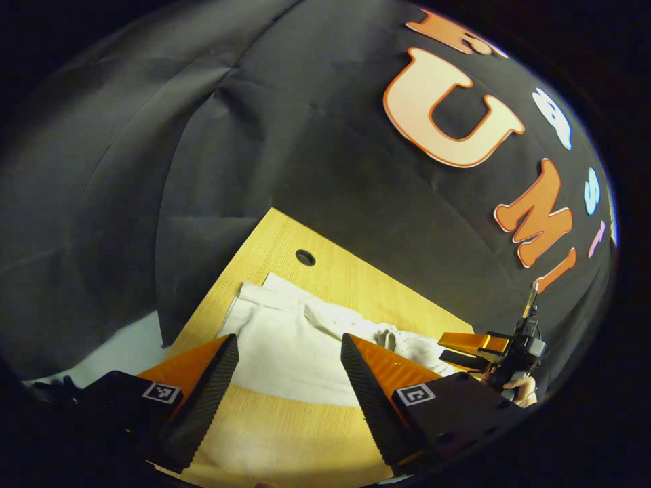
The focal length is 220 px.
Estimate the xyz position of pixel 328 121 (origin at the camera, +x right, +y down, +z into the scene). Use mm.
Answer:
(18, -298, 399)

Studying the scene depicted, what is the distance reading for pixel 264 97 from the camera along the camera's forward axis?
31.5 centimetres

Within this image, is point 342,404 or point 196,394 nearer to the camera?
point 196,394

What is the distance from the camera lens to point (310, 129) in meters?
0.410

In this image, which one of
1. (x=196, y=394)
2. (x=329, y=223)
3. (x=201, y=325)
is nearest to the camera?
(x=196, y=394)

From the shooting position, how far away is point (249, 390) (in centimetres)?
22.5

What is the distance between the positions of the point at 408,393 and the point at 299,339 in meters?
0.315

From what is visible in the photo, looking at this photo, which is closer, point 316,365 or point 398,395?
point 398,395

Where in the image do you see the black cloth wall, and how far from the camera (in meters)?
(264, 135), 0.392 meters

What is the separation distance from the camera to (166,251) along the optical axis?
0.463m

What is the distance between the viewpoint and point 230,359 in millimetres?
111

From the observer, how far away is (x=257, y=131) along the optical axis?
1.235 feet

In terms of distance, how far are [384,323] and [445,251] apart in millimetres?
322

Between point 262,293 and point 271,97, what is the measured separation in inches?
16.72

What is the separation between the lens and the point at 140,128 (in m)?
0.255

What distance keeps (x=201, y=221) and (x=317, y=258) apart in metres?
0.332

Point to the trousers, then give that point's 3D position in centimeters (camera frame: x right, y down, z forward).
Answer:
(291,338), at (-5.4, 18.6, 34.0)

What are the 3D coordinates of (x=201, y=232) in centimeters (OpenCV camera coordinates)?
(-32.7, -3.8, 50.4)

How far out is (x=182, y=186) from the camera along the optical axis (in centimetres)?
41.3
